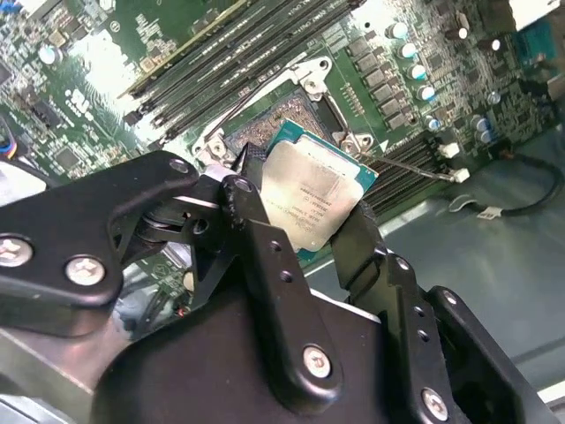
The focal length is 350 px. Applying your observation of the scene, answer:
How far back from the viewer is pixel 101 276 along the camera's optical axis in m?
0.06

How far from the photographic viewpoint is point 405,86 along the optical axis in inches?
8.57

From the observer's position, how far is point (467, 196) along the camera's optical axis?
0.23 metres

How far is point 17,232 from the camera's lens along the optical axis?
0.202 ft

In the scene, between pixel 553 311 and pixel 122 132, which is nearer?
pixel 553 311

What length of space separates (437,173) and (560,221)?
0.256ft

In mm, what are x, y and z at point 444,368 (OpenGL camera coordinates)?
(38, -37, -80)

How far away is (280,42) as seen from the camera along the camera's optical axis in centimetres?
20.2

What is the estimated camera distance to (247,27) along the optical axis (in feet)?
0.65

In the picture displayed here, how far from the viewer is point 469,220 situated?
22.2cm

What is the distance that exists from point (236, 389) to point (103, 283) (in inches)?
1.18

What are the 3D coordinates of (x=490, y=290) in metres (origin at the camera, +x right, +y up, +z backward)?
(0.107, -0.041, -0.177)

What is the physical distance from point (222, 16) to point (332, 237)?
138 mm

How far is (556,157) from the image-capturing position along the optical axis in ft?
0.68

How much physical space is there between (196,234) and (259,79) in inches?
5.31

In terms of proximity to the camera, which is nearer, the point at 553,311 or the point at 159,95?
the point at 553,311

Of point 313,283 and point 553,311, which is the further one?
point 313,283

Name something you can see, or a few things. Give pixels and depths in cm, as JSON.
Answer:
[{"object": "cpu", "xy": [313, 200], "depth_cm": 14.8}]
